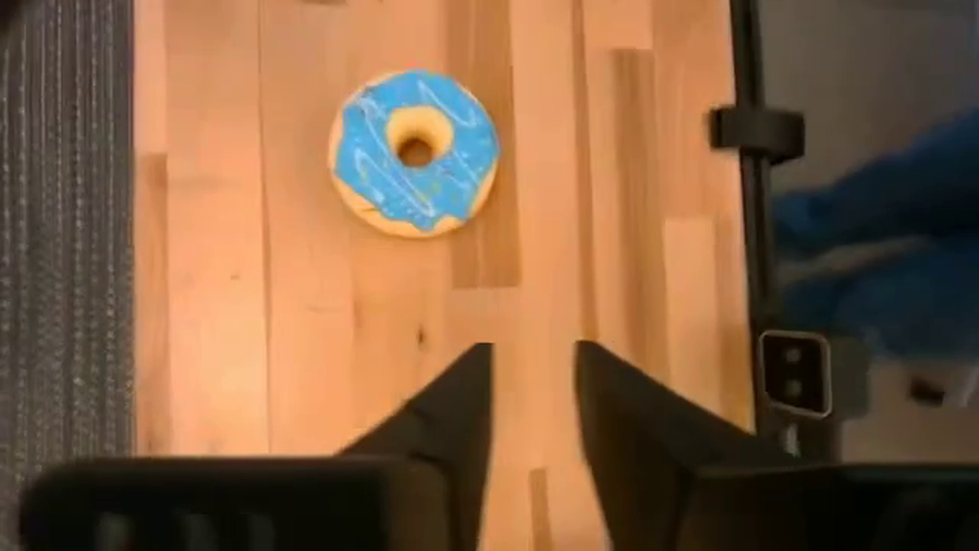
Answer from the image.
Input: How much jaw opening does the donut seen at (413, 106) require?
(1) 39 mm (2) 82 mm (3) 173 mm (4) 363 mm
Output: (2) 82 mm
